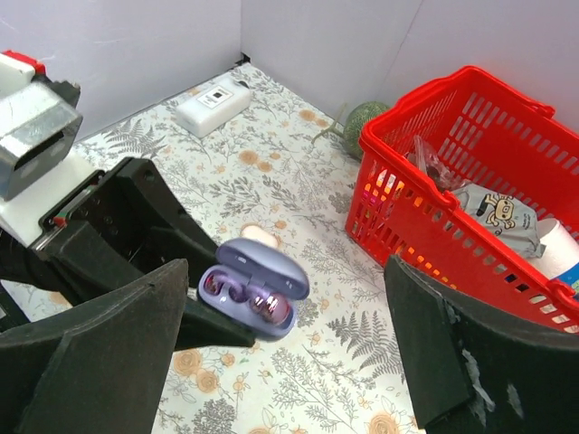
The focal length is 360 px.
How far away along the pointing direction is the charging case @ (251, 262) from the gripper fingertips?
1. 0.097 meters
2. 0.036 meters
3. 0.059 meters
2
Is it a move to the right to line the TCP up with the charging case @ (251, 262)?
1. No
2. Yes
1
